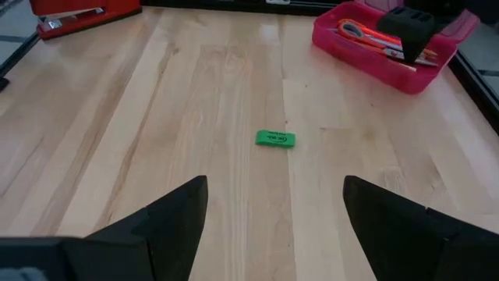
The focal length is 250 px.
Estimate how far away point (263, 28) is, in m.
0.490
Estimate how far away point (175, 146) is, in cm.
31.2
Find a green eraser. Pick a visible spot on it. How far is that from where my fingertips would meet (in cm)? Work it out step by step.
Where the fingertips would meet: pixel (275, 184), depth ~ 10.9 cm
Green eraser: pixel (273, 139), depth ~ 32.0 cm
Ahead = object depth - fingertip depth = 32.0 - 10.9 = 21.1 cm
Right of the fingertips ~ 1.8 cm
Down from the fingertips ~ -2.1 cm
Distance = sqrt(ahead**2 + right**2 + down**2) = sqrt(21.1**2 + 1.8**2 + (-2.1)**2) = 21.3 cm
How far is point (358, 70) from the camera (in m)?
0.424
